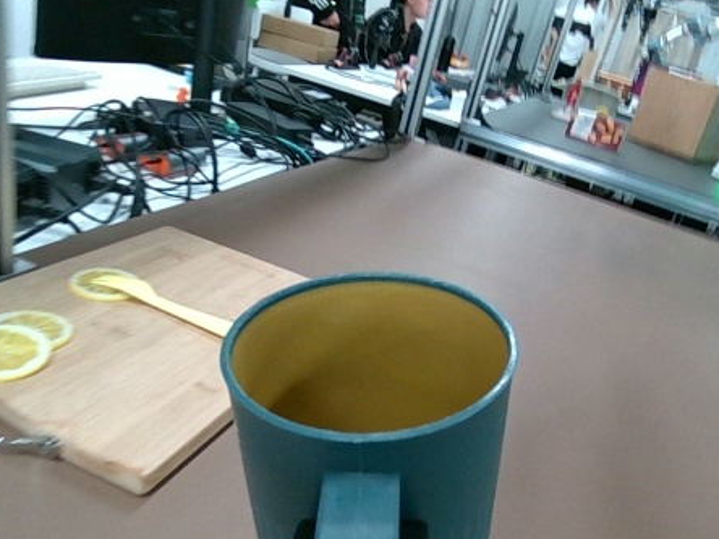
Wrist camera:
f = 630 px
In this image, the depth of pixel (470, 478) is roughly 0.147 m.
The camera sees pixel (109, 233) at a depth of 0.695 m.
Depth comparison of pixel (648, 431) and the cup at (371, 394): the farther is pixel (648, 431).
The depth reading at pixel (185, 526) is 0.361 m.
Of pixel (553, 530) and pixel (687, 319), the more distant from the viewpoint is pixel (687, 319).
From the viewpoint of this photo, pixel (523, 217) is 1.211 m away.
